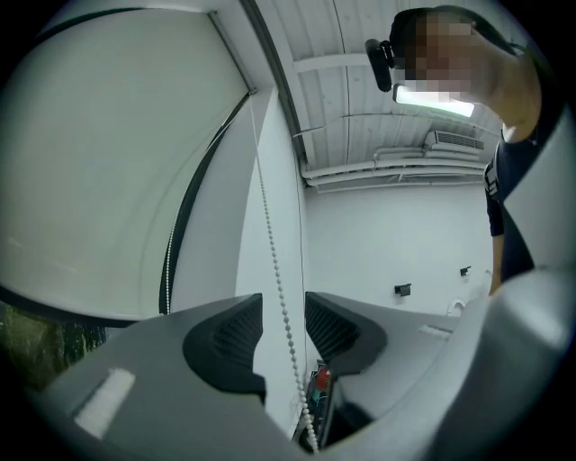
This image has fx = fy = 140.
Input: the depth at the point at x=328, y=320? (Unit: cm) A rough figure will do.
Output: Looks like 7 cm.
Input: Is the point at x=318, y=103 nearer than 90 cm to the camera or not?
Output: No.
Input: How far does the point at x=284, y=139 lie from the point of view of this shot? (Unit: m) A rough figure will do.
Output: I'd estimate 1.02 m.
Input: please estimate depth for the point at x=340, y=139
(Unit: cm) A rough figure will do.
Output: That's 155 cm.
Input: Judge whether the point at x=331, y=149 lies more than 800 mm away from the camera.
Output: Yes.
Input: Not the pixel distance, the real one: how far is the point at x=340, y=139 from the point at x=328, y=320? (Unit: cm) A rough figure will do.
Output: The distance is about 206 cm.
